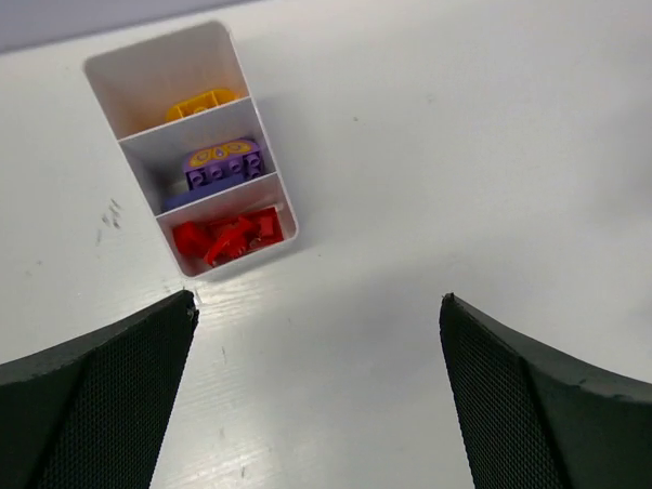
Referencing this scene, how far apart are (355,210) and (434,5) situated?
24.2 centimetres

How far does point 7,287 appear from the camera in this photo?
1.194 feet

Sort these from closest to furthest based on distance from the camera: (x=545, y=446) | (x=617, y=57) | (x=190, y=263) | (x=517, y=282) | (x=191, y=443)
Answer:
(x=545, y=446), (x=190, y=263), (x=191, y=443), (x=517, y=282), (x=617, y=57)

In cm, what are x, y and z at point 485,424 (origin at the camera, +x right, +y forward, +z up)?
(3.9, 10.2, -4.4)

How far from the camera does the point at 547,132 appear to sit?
44.3 centimetres

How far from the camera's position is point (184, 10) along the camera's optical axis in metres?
0.41

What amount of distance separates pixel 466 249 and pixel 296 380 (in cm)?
20.5

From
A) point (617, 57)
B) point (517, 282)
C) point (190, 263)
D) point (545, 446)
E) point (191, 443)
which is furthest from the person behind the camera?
point (617, 57)

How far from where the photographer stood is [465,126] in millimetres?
433

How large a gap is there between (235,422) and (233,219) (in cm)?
17.8

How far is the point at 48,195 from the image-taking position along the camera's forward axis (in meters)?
0.38

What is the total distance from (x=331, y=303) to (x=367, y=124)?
0.18 metres

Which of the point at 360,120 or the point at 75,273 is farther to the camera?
the point at 360,120

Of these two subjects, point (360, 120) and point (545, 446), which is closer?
point (545, 446)

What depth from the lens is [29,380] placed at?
0.07 metres

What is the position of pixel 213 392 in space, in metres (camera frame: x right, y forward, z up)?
(-0.098, 0.371, -0.130)

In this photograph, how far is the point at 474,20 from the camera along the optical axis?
1.483 feet

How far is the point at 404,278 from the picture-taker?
404mm

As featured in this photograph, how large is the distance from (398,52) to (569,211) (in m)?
0.24

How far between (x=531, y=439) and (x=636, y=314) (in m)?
0.45

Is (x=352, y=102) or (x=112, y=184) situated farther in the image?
(x=352, y=102)

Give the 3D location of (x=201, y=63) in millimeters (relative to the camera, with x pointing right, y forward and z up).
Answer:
(-91, 311, 133)

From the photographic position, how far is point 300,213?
1.317 ft
